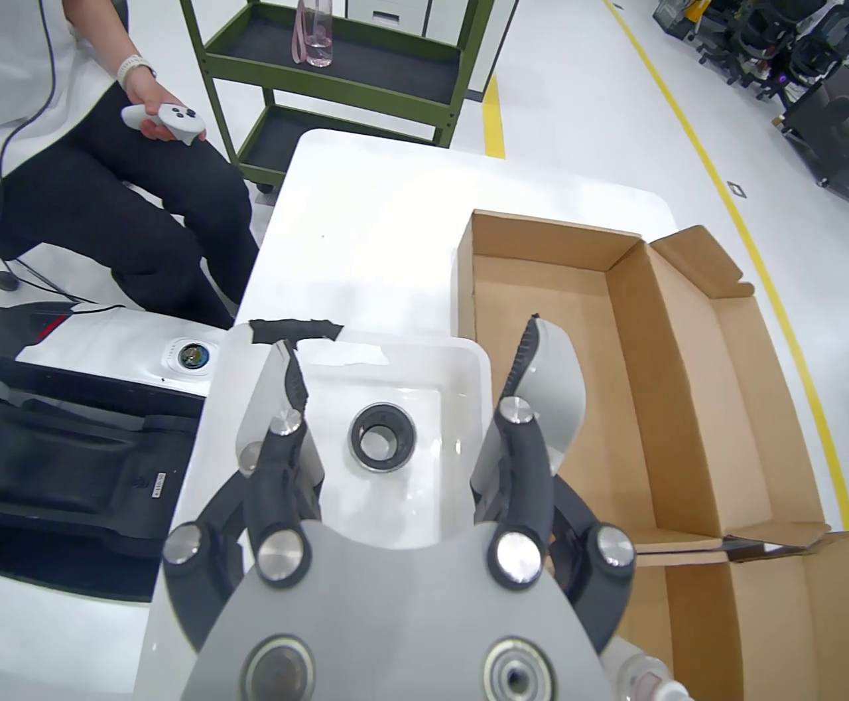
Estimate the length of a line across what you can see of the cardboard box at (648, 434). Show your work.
Real span ≈ 32.4 cm
Edge pixels: (576, 225), (688, 550)
Span in the image = √((688 − 576)² + (550 − 225)²) = 344 px
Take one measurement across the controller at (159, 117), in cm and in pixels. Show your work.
Real span ≈ 12.8 cm
Edge pixels: (124, 107), (203, 131)
Span in the image = √((203 − 124)² + (131 − 107)²) = 83 px
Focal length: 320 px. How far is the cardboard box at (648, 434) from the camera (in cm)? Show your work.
Depth = focal length × real span / span in the image = 320 × 32.4 / 344 = 30.1 cm
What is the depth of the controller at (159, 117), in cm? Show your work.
Depth = focal length × real span / span in the image = 320 × 12.8 / 83 = 49.3 cm
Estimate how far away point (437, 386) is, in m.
0.322
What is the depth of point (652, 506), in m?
0.305
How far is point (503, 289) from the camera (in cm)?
38.2
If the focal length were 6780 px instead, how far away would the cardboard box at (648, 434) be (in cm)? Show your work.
Depth = focal length × real span / span in the image = 6780 × 32.4 / 344 = 638.6 cm
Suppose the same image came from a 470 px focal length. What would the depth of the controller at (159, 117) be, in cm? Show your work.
Depth = focal length × real span / span in the image = 470 × 12.8 / 83 = 72.5 cm
